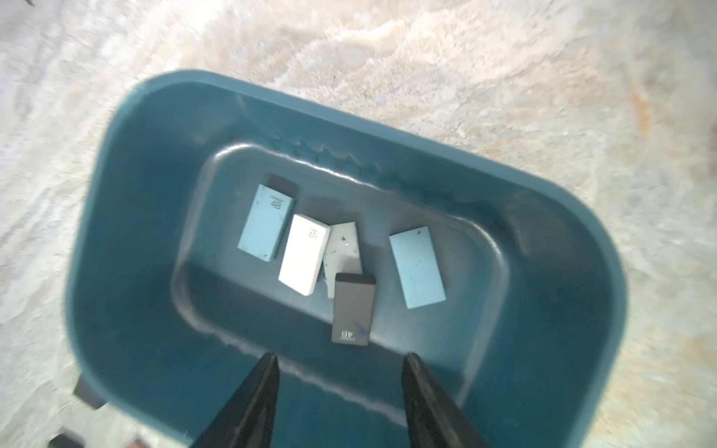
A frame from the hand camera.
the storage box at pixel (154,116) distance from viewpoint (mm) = 133
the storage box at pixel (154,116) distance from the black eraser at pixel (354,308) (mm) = 149
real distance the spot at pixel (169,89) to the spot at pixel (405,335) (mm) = 189
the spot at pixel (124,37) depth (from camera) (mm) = 196
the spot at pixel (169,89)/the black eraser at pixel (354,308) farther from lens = black eraser at pixel (354,308)
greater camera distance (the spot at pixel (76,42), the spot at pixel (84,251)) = spot at pixel (76,42)
